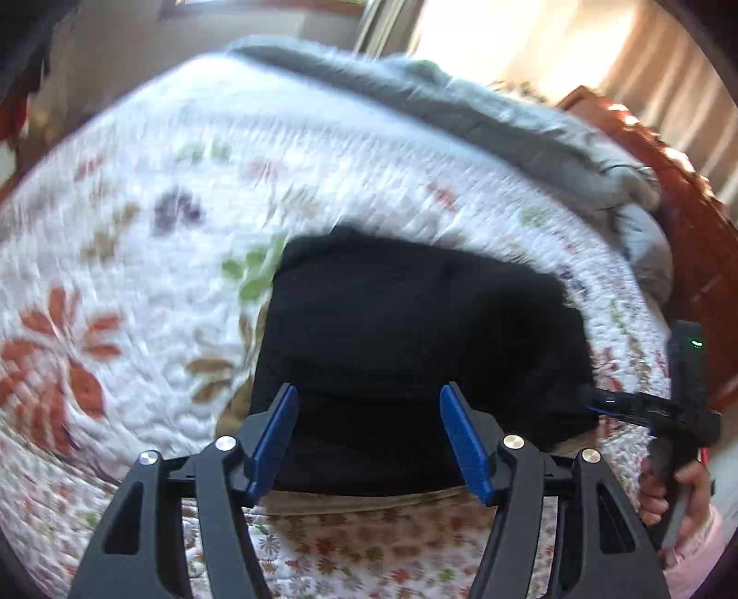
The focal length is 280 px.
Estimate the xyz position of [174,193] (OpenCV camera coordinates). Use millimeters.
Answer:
(-231, -144, 256)

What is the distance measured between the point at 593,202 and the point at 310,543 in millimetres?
987

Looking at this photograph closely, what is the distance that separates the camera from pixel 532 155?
651 millimetres

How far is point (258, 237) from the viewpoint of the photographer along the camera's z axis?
0.256 meters

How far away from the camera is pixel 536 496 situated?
50 mm

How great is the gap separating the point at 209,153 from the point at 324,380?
39.3 centimetres

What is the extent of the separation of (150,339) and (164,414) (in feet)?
0.192

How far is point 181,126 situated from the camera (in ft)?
1.227

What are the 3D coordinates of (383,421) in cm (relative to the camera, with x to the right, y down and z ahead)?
(0.9, 6.4, 15.9)

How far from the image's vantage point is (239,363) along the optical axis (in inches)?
7.14

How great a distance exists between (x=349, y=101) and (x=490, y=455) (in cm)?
95.0

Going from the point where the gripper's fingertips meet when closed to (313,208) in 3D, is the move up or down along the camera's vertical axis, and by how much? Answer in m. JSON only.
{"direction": "up", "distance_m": 0.156}

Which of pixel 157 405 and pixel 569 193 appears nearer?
pixel 157 405

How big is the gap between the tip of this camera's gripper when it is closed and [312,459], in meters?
0.058

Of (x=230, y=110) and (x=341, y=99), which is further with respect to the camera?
(x=341, y=99)

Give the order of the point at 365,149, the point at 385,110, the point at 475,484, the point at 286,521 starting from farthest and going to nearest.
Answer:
the point at 385,110 → the point at 365,149 → the point at 286,521 → the point at 475,484

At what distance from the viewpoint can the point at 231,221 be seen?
25.9 cm

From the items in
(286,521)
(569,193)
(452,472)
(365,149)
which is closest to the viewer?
(286,521)

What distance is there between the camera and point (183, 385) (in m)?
0.157

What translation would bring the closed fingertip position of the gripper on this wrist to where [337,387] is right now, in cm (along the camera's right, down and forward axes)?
(-1.8, 0.8, 2.8)

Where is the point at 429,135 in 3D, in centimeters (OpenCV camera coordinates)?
(17.3, -50.4, 66.9)

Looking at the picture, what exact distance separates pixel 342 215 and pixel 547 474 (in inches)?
11.93

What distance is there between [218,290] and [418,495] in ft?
0.727

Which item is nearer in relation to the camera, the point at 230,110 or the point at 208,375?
the point at 208,375

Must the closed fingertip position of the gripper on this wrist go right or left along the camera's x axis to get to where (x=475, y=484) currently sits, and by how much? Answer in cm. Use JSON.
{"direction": "right", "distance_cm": 3.2}

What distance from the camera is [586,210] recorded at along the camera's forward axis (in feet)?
2.076

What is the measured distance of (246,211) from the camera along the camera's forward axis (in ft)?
0.902
